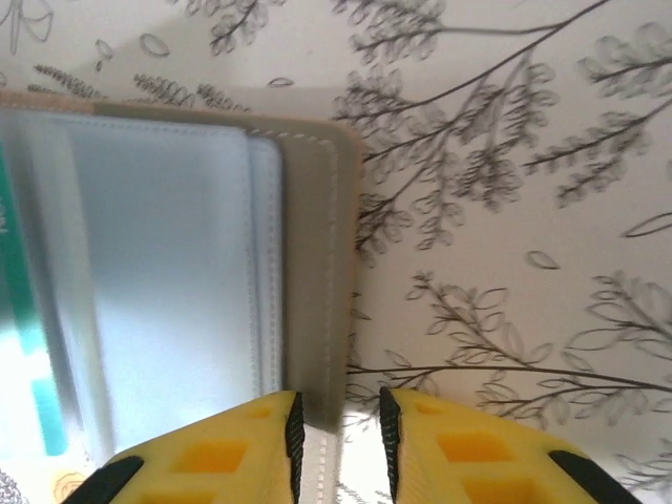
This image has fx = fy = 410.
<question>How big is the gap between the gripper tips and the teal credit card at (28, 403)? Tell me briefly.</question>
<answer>The teal credit card at (28, 403) lies roughly 9.5cm from the fingertips.</answer>
